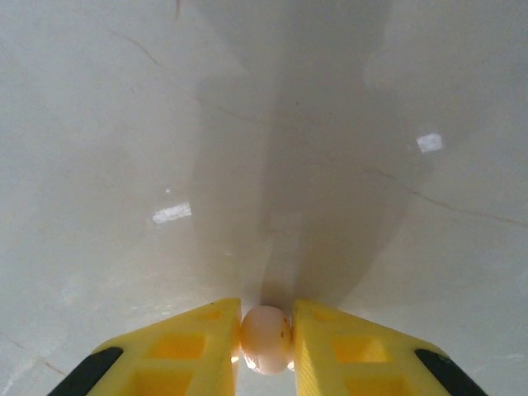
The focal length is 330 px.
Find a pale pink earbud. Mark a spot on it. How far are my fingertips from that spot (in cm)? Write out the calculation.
Where the fingertips would meet: at (267, 314), depth ≈ 9.4 cm
Pale pink earbud: at (266, 337), depth ≈ 8.5 cm
Forward = object depth − fingertip depth = 8.5 − 9.4 = -0.9 cm
Right of the fingertips ≈ 0.0 cm
Down from the fingertips ≈ 0.3 cm
Distance = √(forward² + right² + down²) = √((-0.9)² + 0.0² + 0.3²) = 0.9 cm
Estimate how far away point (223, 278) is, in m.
0.091
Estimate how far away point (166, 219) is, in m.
0.082
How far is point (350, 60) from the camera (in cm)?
5.8
